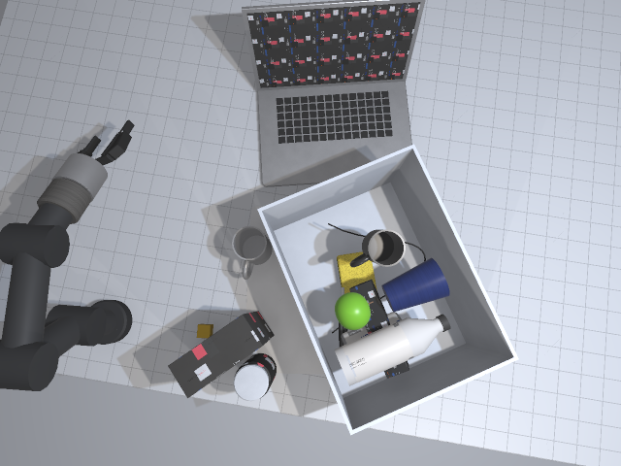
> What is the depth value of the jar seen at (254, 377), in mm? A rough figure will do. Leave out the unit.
750
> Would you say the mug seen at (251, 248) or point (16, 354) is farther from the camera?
mug seen at (251, 248)
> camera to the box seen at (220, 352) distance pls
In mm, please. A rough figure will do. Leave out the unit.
698
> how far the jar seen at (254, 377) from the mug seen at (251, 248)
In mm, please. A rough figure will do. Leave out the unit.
291
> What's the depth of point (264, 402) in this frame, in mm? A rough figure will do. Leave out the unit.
884
